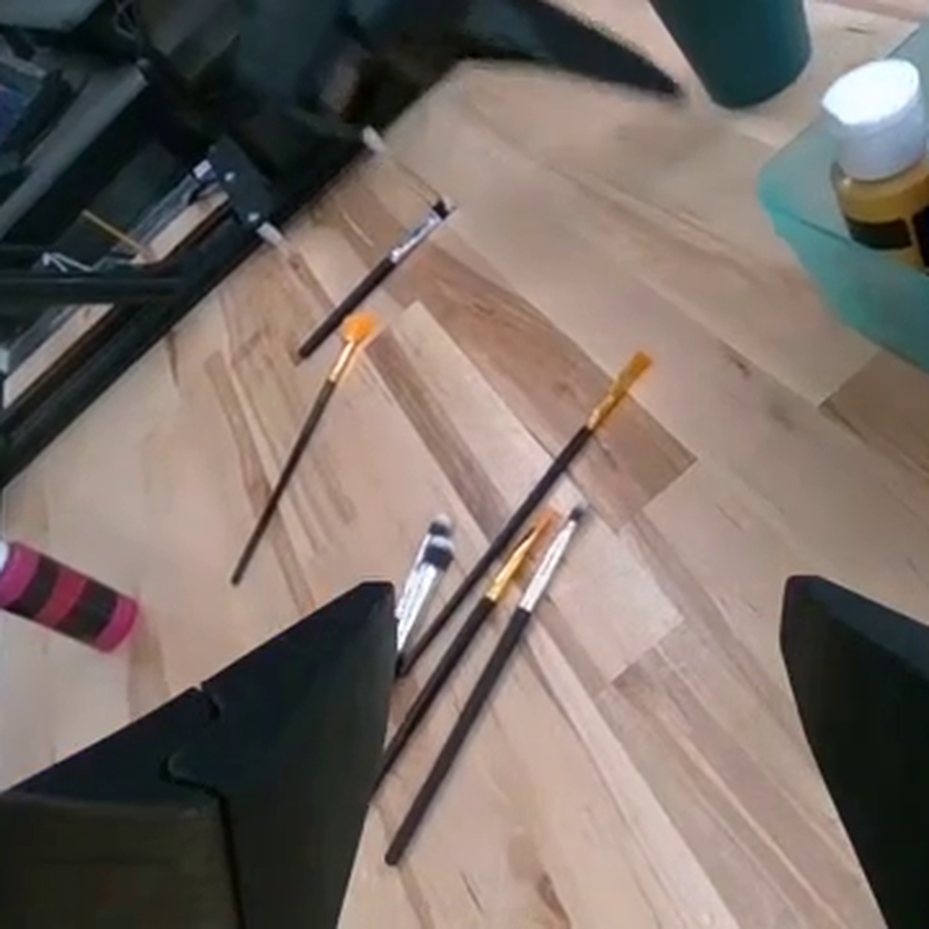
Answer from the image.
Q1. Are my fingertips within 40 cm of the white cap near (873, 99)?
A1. yes

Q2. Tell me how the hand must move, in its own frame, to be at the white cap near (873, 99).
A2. 8.8 cm to the right, 7.0 cm up, 16.2 cm forward

